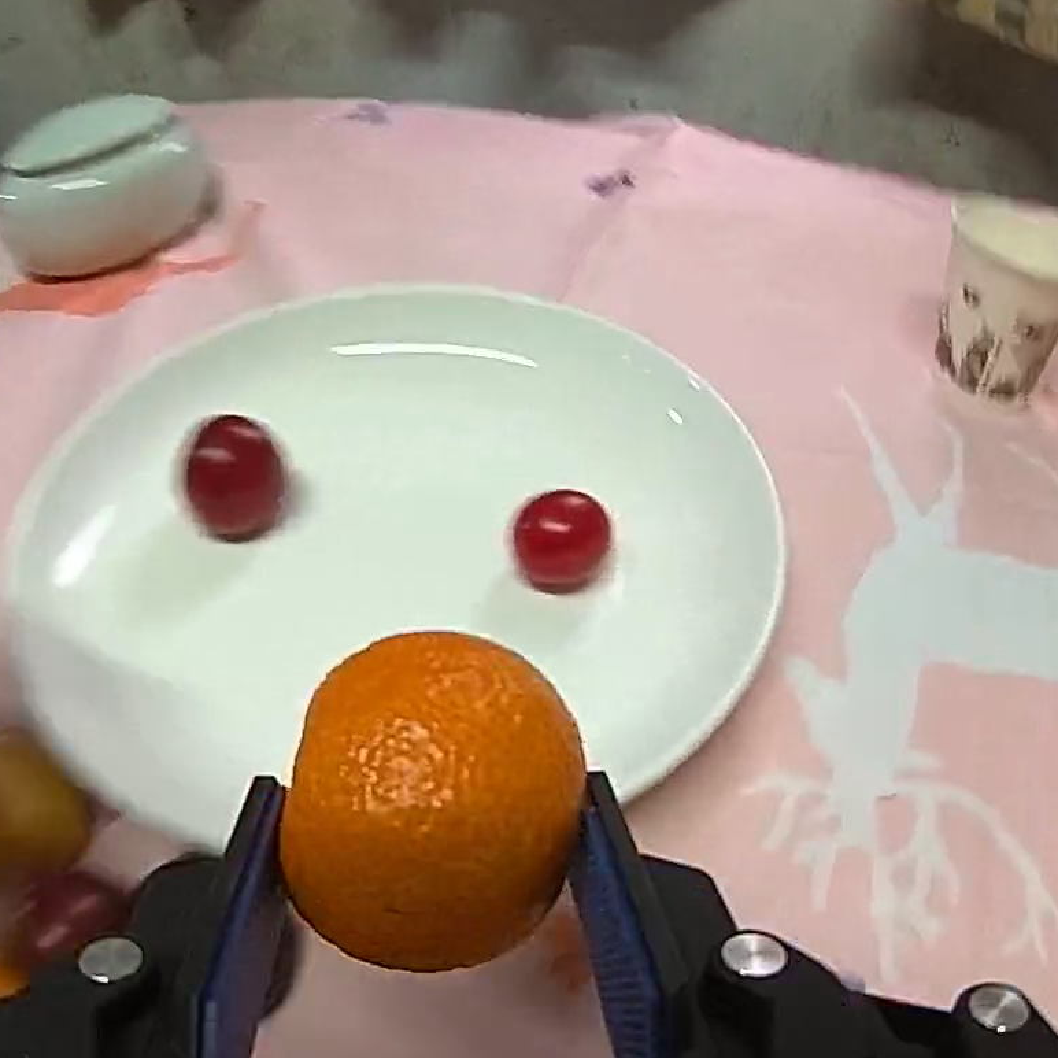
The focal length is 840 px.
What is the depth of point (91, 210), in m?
0.42
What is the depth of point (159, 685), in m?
0.26
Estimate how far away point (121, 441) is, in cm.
31.2
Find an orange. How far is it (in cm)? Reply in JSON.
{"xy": [431, 802], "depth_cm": 10.0}
